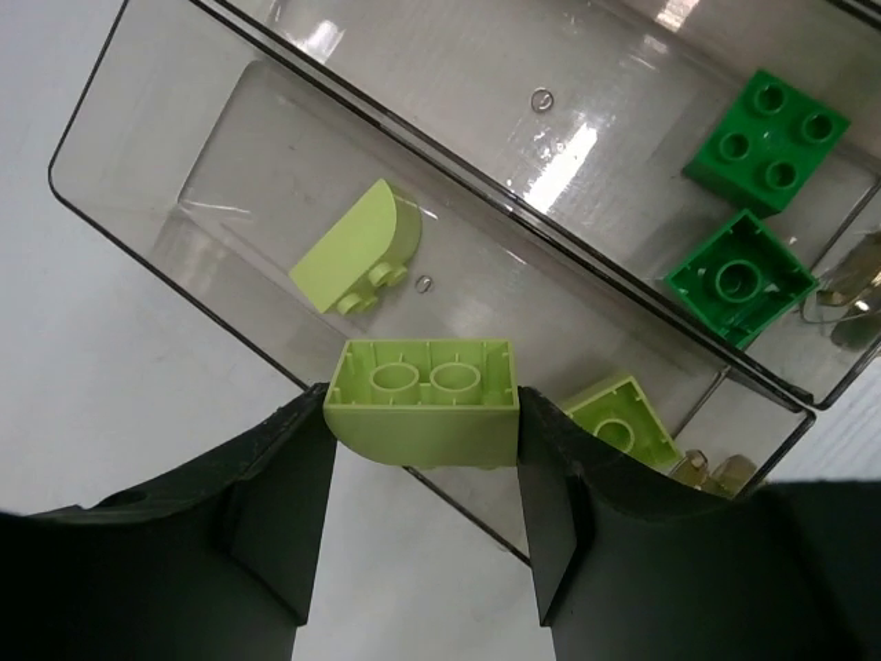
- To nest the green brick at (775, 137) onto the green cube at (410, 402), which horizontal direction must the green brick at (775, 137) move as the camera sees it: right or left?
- left
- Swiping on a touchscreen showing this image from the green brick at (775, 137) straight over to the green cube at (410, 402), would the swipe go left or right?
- left
